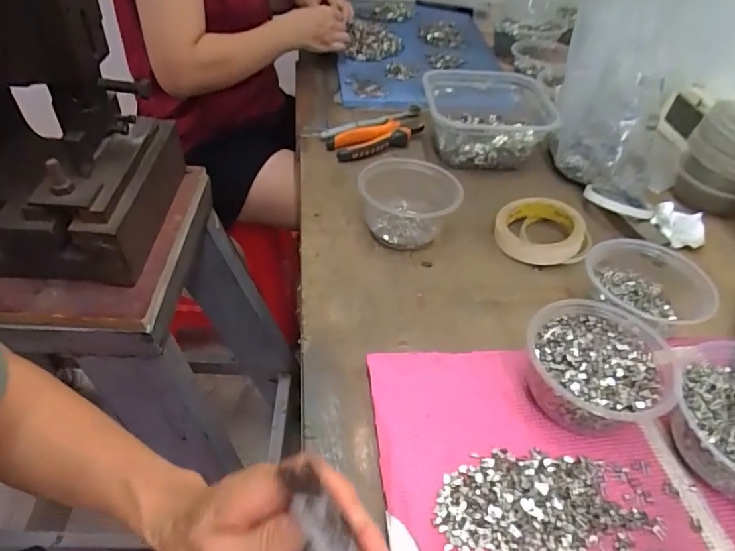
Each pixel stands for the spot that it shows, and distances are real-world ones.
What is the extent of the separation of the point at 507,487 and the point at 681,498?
0.134m

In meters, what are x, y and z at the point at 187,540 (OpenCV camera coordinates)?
(-0.099, 0.146, 0.276)

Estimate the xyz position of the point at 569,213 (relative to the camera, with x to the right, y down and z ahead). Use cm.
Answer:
(23.6, -7.1, 60.1)

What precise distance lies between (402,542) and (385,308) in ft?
0.743

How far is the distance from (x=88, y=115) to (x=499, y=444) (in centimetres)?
50.3

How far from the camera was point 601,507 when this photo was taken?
0.363 metres

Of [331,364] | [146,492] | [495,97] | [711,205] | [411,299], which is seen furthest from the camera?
[495,97]

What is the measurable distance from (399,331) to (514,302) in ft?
0.434

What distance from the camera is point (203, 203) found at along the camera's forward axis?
27.82 inches

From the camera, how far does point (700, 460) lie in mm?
370

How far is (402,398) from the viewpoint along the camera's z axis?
1.410ft

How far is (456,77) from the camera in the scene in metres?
0.782

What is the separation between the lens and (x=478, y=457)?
391mm

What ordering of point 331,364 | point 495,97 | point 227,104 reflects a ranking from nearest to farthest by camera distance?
point 331,364 < point 495,97 < point 227,104

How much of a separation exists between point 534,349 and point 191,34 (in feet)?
2.195

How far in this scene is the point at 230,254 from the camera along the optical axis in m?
0.834

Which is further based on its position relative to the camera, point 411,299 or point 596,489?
point 411,299

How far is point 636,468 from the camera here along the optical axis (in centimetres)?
39.2

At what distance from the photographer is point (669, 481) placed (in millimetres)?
386

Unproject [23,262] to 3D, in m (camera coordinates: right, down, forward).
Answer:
(-0.372, -0.013, 0.552)

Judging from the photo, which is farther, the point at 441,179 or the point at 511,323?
the point at 441,179

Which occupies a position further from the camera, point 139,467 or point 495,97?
point 495,97

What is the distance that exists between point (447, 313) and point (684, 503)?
24.7 cm
